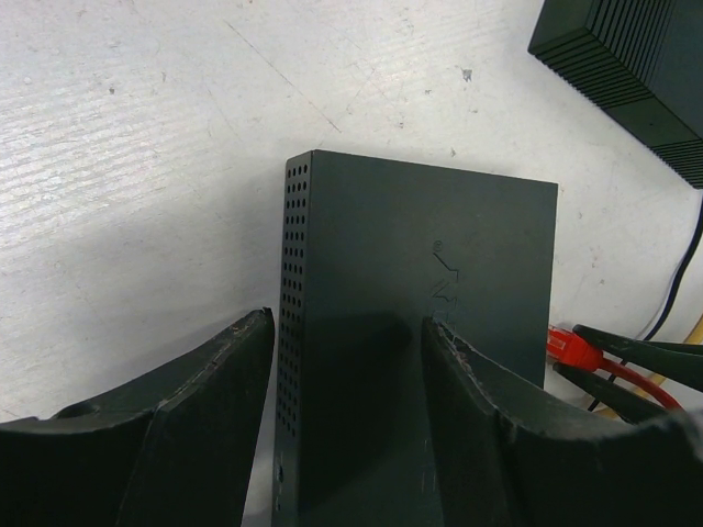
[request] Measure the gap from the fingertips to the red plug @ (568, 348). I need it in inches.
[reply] 4.1
